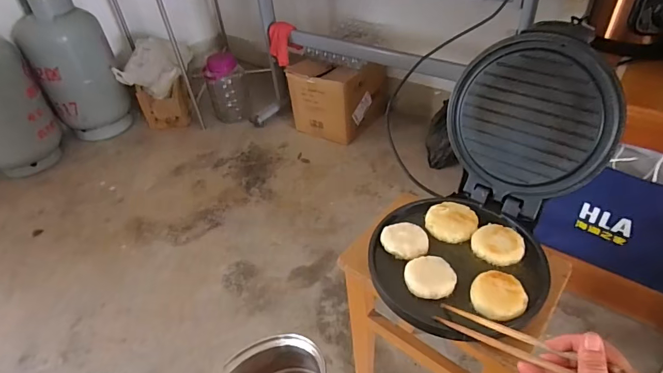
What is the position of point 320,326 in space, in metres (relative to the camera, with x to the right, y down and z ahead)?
(-0.027, 0.360, 1.067)

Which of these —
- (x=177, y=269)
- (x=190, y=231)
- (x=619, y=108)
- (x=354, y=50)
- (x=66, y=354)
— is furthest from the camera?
(x=354, y=50)

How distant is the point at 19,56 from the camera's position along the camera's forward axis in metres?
1.583

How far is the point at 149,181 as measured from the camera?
162.8 cm

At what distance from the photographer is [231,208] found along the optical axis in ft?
4.741

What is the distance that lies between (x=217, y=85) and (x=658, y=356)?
1774 mm

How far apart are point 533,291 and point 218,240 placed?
1.017m

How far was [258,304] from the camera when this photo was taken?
1137 mm

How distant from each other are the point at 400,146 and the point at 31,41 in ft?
5.029

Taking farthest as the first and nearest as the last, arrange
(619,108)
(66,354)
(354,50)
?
(354,50) > (66,354) > (619,108)

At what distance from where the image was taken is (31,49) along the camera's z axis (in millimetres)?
1661

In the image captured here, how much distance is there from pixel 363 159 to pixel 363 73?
0.349 m

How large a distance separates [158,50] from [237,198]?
0.802 m

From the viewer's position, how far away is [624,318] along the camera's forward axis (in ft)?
3.185

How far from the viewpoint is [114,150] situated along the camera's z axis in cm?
180.9

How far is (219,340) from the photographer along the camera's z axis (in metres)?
1.063

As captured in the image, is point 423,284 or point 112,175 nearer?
point 423,284

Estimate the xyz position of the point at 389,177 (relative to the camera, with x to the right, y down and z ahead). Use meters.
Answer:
(0.215, -0.034, 1.516)

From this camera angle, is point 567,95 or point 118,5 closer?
point 567,95

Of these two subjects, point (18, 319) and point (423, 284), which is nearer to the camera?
point (423, 284)

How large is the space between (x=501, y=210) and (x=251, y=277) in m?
0.777

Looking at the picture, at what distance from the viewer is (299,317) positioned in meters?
1.098

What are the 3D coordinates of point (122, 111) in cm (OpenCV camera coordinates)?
(-98.2, -35.5, 193.8)
